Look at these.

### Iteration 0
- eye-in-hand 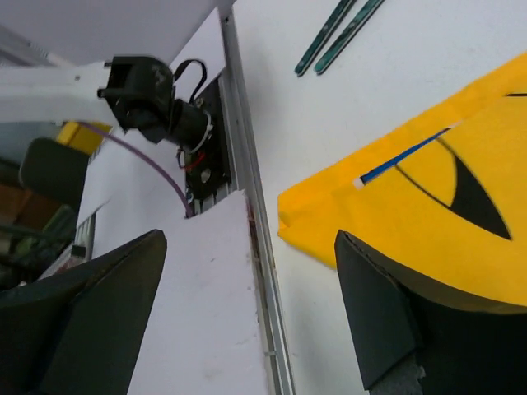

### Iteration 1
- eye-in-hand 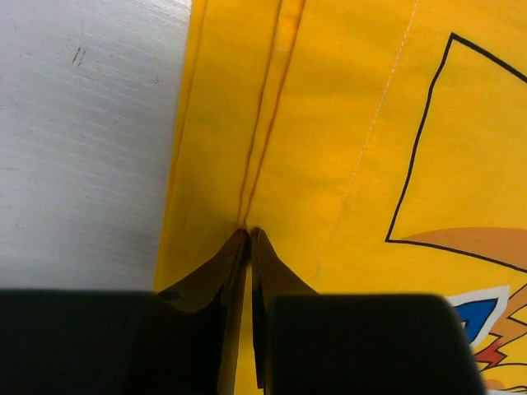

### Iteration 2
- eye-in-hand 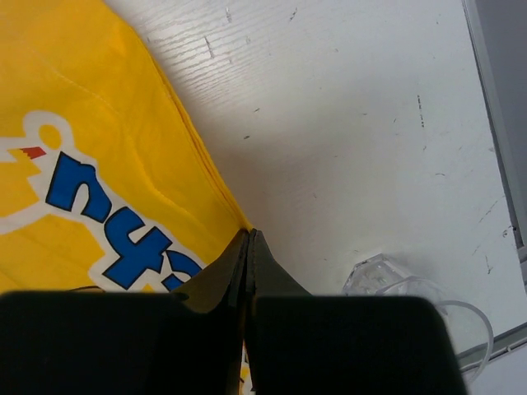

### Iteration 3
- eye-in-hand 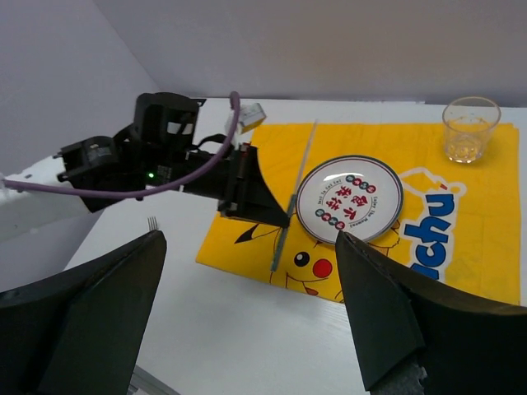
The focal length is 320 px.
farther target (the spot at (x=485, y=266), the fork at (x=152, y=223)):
the fork at (x=152, y=223)
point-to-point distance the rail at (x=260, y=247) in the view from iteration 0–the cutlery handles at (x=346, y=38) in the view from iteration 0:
0.24 meters
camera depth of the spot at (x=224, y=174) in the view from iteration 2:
0.25 meters
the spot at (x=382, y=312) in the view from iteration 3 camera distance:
0.09 meters
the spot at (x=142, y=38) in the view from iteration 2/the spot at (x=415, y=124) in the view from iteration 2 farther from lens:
the spot at (x=415, y=124) in the view from iteration 2
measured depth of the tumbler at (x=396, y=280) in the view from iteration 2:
0.27 meters
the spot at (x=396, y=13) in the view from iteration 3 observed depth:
0.57 meters
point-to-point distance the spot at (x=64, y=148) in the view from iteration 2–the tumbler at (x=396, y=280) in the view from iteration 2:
0.27 meters
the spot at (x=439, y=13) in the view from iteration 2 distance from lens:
0.24 meters
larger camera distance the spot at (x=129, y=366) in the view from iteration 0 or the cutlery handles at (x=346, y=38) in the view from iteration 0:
the cutlery handles at (x=346, y=38) in the view from iteration 0
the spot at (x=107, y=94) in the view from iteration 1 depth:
0.11 meters
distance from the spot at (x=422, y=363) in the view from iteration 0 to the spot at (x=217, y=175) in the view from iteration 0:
0.38 meters
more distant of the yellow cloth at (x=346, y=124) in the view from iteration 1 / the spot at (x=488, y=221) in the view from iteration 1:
the spot at (x=488, y=221) in the view from iteration 1
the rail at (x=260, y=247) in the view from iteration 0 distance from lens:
0.34 meters
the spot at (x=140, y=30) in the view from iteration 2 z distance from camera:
0.22 meters
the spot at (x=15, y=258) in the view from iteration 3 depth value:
0.76 meters
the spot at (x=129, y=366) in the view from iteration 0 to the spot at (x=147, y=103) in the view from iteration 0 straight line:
0.33 meters
